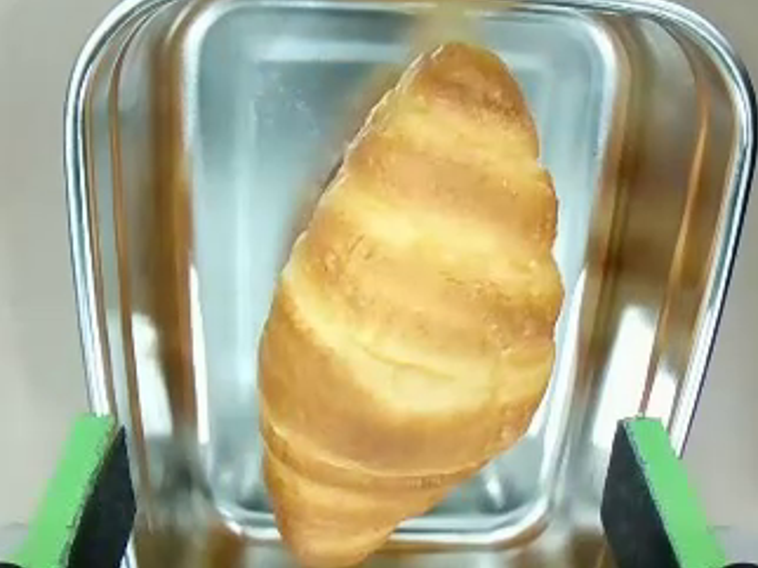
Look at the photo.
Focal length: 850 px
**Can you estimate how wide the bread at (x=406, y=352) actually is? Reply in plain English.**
The physical width of the bread at (x=406, y=352) comes out to 64 mm.

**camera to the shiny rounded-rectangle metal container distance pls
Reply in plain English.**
The distance from the camera to the shiny rounded-rectangle metal container is 199 mm.

